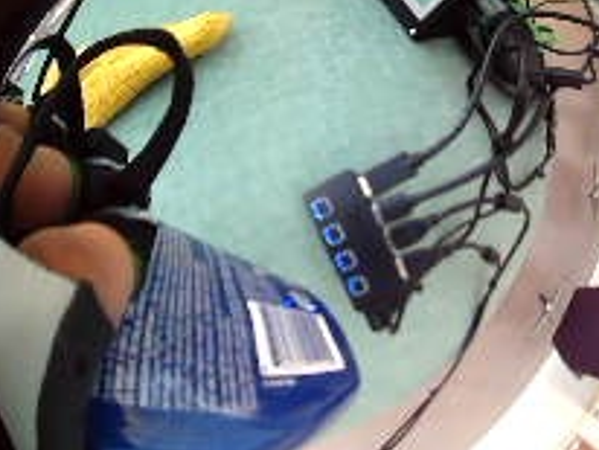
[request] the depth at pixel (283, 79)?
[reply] 15.3 cm
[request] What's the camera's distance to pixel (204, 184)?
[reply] 15.9 cm
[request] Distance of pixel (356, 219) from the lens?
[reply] 13.8 cm
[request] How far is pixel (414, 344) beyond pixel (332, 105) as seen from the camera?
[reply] 3.5 cm
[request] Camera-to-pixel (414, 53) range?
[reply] 15.4 cm
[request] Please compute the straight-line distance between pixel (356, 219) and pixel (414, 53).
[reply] 15.8 cm
